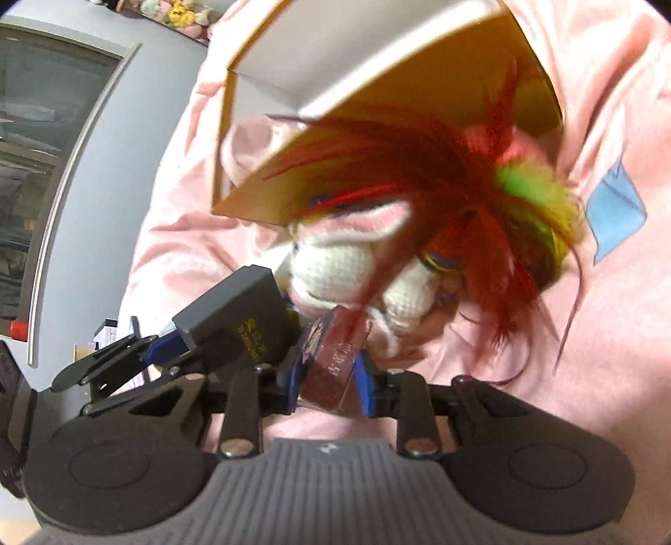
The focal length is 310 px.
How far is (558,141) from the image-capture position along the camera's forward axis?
13.6 cm

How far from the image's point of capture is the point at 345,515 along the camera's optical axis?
0.040 metres

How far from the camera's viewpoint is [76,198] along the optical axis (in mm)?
1082

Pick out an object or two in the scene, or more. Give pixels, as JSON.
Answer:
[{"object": "clear reddish packet", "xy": [336, 360]}]

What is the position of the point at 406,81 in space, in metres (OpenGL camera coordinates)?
(0.040, 0.108, -0.140)

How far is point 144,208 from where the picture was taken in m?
1.351

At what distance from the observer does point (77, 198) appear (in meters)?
1.086

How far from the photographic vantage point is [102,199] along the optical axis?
1.184m

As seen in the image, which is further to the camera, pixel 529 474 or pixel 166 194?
pixel 166 194

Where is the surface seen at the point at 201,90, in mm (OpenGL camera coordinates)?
(-269, 401, -523)

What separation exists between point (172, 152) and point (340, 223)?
72.0 centimetres

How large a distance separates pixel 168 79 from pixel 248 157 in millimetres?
1914

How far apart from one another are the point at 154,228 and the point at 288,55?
271mm

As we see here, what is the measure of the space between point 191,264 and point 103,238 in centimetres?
128.1

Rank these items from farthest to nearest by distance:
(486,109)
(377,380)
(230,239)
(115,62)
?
(115,62)
(230,239)
(486,109)
(377,380)

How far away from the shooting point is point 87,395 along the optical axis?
0.129m

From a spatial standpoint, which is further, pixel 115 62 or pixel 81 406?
pixel 115 62

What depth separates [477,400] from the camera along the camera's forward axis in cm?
7.3
